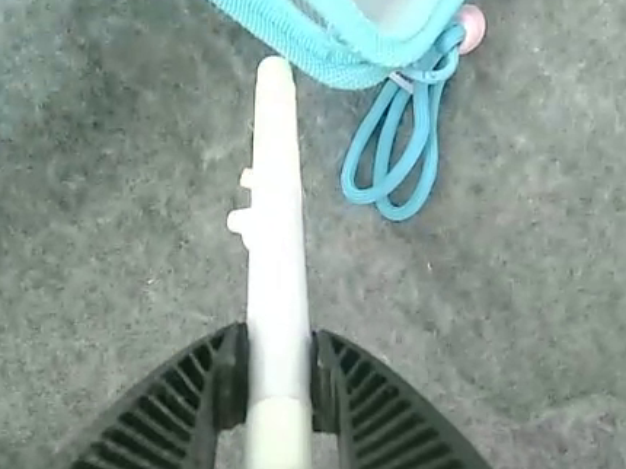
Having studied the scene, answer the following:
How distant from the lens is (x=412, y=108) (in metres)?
0.272

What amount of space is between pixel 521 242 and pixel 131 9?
18.6 cm

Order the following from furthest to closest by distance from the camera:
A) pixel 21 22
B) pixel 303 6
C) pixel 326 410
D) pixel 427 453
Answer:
pixel 21 22, pixel 303 6, pixel 326 410, pixel 427 453

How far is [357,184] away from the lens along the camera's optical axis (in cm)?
27.4

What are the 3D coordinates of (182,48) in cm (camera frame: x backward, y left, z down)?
(-26.4, 5.2, -7.4)

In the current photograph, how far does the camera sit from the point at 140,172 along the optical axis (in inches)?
10.45

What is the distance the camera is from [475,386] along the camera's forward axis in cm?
28.0

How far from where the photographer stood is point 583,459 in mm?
286

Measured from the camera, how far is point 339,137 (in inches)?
10.67

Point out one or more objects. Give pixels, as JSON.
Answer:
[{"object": "white pen", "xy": [277, 227]}]

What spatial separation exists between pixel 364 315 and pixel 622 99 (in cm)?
14.5

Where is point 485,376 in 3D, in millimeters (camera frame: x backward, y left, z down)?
(-280, -74, 61)

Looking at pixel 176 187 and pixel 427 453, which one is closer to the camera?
pixel 427 453

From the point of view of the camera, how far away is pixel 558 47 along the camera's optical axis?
0.279 m

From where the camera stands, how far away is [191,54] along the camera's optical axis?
26.5 cm

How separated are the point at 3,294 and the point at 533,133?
0.745ft

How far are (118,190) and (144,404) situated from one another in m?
0.173

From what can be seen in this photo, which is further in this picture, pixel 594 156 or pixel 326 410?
pixel 594 156
